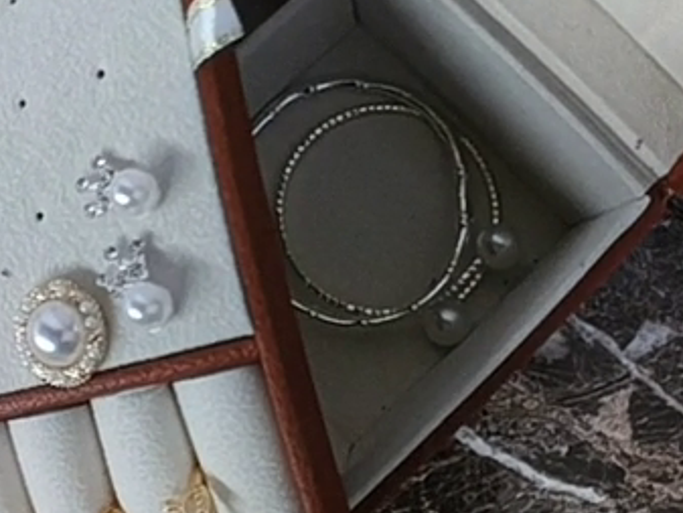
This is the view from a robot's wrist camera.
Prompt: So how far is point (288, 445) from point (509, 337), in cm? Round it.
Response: The actual distance between point (288, 445) and point (509, 337) is close to 5 centimetres.

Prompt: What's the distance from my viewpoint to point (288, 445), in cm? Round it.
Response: The distance between the lens and point (288, 445) is 10 centimetres.

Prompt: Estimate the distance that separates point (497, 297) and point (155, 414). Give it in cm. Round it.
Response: Point (497, 297) and point (155, 414) are 10 centimetres apart.

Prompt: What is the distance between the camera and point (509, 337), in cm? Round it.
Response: Along the camera's viewing axis, point (509, 337) is 12 centimetres out.

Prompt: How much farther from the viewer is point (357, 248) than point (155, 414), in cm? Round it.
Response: Measured from the camera, point (357, 248) sits behind point (155, 414) by 8 centimetres.

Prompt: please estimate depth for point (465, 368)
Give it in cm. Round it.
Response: Point (465, 368) sits 14 centimetres from the camera.

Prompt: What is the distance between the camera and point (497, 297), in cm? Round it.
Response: The camera sees point (497, 297) at a depth of 17 centimetres.

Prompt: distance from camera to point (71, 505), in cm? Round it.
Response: Seen from the camera, point (71, 505) lies at a depth of 10 centimetres.

